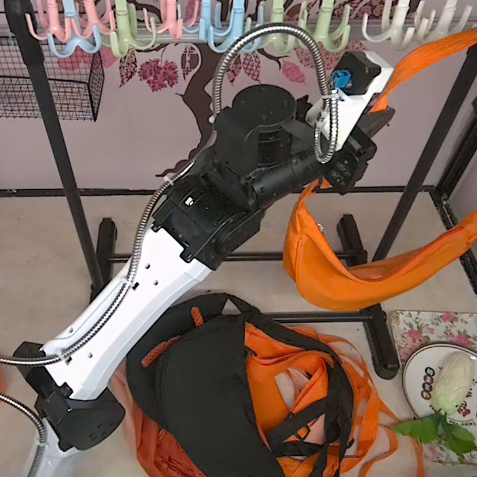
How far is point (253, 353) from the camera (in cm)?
88.2
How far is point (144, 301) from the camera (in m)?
0.463
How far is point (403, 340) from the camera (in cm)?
96.9
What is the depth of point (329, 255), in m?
0.655
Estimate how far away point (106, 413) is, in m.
0.507
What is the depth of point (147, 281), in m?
0.464
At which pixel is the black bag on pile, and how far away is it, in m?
(256, 402), 0.865 m
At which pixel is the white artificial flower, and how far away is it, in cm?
(452, 383), 86.6 cm
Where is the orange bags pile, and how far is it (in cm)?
(219, 405), 77.4 cm
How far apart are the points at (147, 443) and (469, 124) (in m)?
0.980
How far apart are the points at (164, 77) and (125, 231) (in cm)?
36.0
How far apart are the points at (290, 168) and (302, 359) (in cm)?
52.5
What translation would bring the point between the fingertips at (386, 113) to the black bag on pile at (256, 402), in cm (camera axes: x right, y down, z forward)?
-11.1, 43.1, 30.1
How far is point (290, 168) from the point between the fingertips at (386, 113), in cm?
16.0
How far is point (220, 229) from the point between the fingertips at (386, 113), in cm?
26.1
